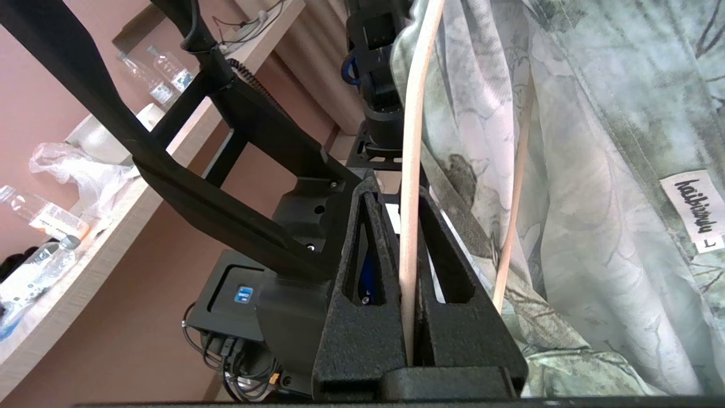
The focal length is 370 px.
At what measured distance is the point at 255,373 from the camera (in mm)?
483

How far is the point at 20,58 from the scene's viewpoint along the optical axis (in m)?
0.730

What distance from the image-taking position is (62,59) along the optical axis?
154 mm

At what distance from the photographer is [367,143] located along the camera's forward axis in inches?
24.00

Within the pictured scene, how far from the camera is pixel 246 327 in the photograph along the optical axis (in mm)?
490

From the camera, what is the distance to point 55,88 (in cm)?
77.9

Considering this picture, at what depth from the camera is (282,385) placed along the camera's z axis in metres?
0.444
